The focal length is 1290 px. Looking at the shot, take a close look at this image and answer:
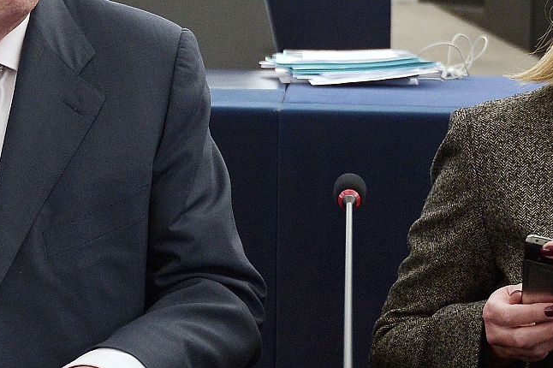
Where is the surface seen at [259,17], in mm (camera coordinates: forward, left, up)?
(3289, 43, 426)

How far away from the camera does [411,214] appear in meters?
2.09

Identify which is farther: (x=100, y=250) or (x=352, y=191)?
(x=100, y=250)

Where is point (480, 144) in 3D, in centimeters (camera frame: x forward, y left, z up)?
(144, -23, 4)

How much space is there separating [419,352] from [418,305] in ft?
0.22

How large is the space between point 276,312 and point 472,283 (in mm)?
741

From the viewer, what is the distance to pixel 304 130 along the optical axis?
2.07m

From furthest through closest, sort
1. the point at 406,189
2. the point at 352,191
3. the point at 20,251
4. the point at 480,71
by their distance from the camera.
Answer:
the point at 480,71, the point at 406,189, the point at 20,251, the point at 352,191

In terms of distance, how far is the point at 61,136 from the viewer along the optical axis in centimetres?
142

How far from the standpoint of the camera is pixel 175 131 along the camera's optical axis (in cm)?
146

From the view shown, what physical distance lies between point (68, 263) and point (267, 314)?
0.80 m

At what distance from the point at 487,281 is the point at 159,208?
0.38 m

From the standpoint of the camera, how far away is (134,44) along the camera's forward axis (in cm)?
149

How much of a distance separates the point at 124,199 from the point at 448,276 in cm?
37

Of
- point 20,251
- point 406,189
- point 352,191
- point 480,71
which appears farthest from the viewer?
point 480,71

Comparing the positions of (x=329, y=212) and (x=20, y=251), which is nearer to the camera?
(x=20, y=251)

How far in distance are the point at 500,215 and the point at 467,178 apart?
0.19 ft

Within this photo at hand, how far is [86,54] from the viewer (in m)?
1.48

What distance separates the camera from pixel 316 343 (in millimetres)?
2174

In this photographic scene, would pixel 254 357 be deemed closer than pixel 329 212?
Yes

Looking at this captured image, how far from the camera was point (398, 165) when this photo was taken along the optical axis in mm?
2072

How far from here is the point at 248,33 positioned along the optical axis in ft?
10.8

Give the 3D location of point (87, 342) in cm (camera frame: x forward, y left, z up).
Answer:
(143, 21, -17)
